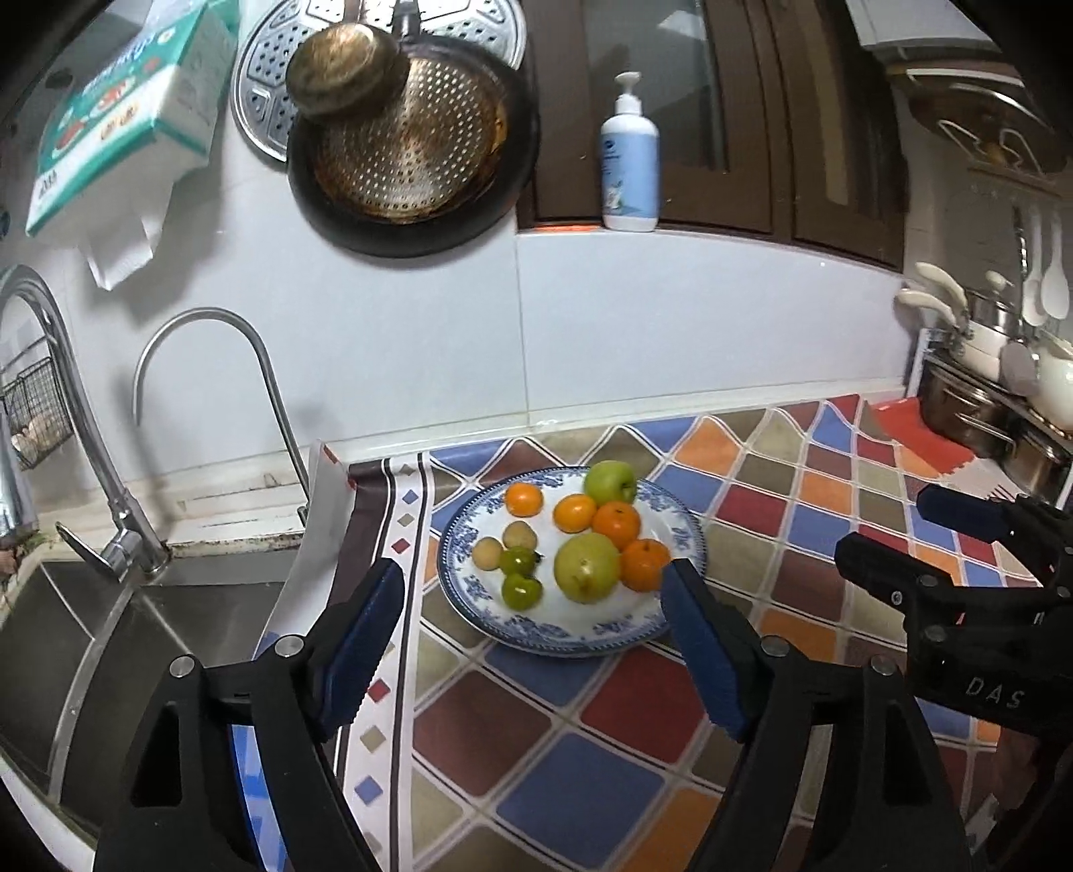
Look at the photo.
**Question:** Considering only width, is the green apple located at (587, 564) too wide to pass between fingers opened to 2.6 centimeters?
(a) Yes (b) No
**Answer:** (a) Yes

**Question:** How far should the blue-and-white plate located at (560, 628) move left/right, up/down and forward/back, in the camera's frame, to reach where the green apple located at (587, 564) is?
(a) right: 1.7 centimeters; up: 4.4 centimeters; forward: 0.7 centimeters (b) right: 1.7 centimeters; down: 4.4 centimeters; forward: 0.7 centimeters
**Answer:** (a) right: 1.7 centimeters; up: 4.4 centimeters; forward: 0.7 centimeters

